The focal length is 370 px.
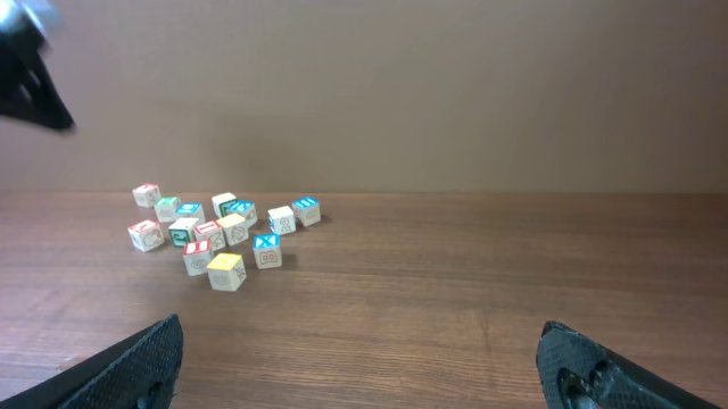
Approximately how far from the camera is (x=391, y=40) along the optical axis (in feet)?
1.724

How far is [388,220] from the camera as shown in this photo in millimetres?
532

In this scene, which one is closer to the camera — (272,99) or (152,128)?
(272,99)

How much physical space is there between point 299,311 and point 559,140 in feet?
1.499

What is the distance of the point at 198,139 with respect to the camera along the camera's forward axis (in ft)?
2.076

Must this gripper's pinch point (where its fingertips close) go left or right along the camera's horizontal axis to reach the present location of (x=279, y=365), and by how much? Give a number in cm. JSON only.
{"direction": "left", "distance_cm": 6.9}

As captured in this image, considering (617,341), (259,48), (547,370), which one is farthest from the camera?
(259,48)

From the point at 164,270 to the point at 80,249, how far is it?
0.159 metres

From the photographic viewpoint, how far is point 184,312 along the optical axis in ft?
1.235

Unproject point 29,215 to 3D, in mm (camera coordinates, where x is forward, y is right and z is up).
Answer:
(614, -558, -20)

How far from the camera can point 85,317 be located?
1.238 ft

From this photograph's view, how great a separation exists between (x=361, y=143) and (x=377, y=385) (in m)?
0.392

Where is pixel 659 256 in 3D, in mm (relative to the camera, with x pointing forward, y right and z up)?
(422, 345, -61)

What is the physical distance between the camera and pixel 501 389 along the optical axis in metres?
0.281

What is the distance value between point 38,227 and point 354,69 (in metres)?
0.550

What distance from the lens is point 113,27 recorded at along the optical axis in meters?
0.566

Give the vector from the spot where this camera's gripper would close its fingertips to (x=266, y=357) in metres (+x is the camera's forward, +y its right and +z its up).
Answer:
(0.225, -0.081, -0.099)

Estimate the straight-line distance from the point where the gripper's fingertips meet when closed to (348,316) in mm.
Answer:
277

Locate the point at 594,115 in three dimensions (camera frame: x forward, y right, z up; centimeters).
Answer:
(53.6, 34.2, 12.9)

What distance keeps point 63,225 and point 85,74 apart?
0.251 meters

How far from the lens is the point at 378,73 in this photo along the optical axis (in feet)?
1.799

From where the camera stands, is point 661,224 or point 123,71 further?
point 123,71

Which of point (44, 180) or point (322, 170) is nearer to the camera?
point (322, 170)

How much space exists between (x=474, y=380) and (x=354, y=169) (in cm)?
39.8

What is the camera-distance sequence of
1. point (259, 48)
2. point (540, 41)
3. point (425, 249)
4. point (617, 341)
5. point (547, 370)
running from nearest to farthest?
point (547, 370) < point (617, 341) < point (425, 249) < point (540, 41) < point (259, 48)

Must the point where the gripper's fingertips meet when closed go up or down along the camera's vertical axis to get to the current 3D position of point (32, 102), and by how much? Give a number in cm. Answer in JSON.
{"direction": "up", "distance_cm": 13.3}

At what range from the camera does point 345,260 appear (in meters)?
0.447
